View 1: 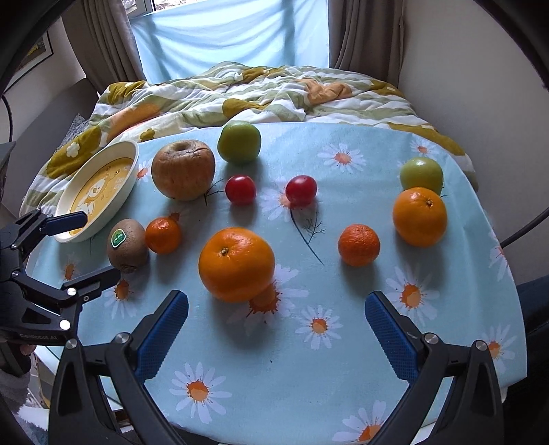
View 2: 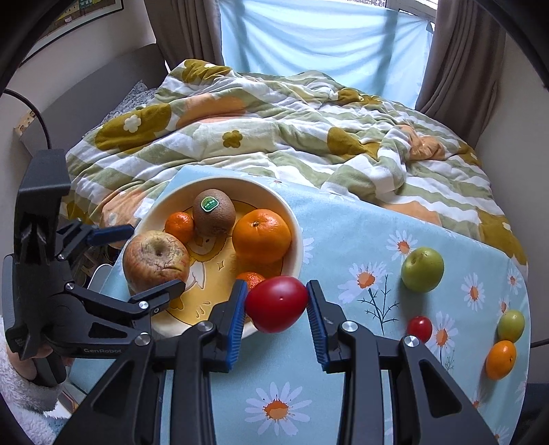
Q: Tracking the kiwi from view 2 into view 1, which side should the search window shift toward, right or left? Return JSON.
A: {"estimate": "left"}
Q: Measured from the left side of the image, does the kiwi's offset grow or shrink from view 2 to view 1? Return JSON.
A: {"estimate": "shrink"}
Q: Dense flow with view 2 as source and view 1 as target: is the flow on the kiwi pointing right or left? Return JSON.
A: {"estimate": "left"}
